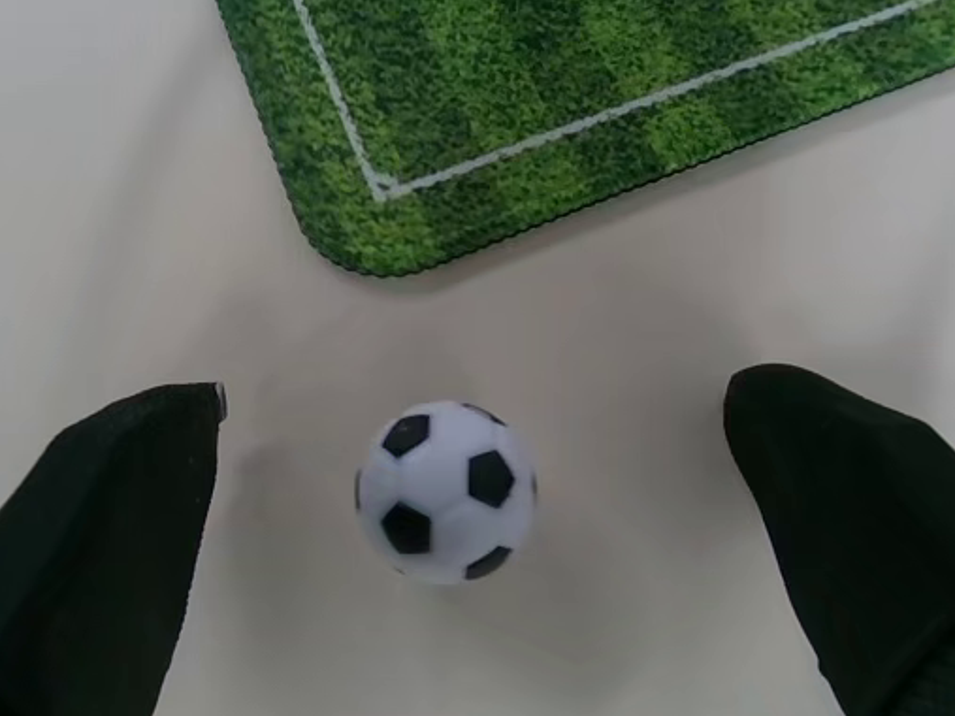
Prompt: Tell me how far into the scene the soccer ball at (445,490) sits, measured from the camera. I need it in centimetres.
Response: Somewhere near 8.8 centimetres.

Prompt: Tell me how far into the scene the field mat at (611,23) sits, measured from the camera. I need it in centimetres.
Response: Somewhere near 12.2 centimetres.

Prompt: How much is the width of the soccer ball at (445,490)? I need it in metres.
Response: My estimate is 0.022 metres.

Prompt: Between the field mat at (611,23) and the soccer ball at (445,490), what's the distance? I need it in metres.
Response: About 0.083 metres apart.

